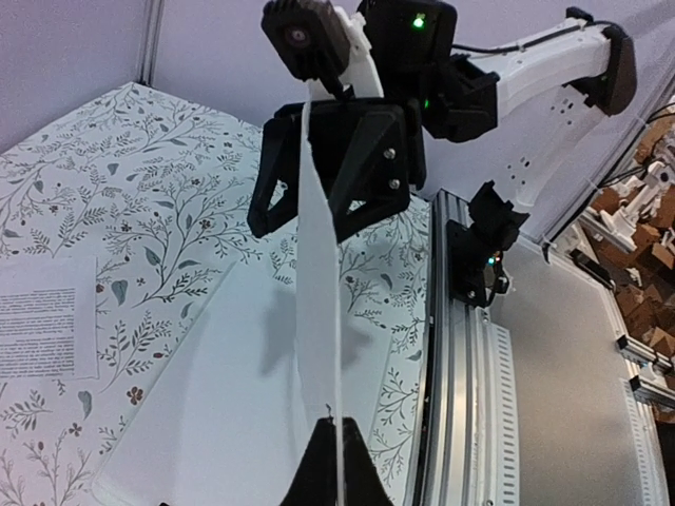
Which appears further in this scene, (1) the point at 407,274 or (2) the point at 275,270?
(1) the point at 407,274

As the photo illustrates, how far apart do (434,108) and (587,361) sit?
56.8cm

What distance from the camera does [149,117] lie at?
0.581m

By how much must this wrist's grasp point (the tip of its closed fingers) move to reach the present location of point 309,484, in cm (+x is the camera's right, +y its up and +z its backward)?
(-0.5, 0.5, 3.1)

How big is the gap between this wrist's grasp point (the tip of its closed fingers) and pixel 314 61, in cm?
18.8

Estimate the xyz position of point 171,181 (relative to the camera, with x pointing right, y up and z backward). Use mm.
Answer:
(-240, 96, -485)

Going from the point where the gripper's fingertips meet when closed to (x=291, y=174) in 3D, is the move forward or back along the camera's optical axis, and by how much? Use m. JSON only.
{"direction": "forward", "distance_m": 0.140}

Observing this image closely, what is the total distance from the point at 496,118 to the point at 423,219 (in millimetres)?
349

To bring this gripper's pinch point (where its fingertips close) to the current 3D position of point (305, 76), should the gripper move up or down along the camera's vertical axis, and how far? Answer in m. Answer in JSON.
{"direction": "up", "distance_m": 0.157}

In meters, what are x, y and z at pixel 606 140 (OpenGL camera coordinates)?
(0.569, 0.224, -0.581)

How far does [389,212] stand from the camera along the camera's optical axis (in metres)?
0.216

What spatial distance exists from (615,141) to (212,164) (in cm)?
79.4

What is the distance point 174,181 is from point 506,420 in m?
0.568

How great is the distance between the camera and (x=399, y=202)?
21.8 cm

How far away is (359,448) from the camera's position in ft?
0.246

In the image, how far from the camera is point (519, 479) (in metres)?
0.336

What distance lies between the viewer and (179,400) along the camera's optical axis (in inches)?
11.46

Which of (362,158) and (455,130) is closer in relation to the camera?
(362,158)

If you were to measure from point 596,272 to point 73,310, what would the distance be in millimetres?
1098

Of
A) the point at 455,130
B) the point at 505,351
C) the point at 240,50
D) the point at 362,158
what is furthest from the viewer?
the point at 240,50

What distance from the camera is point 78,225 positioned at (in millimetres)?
373

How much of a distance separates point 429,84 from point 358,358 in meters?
0.294

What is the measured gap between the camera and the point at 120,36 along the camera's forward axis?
1.836 ft

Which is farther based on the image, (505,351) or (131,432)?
(505,351)

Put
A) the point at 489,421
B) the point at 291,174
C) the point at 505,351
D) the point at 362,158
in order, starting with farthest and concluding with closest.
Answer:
the point at 505,351 → the point at 489,421 → the point at 291,174 → the point at 362,158

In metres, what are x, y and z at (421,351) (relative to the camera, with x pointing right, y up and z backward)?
(0.109, -0.132, -0.433)

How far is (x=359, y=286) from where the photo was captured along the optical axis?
1.558 feet
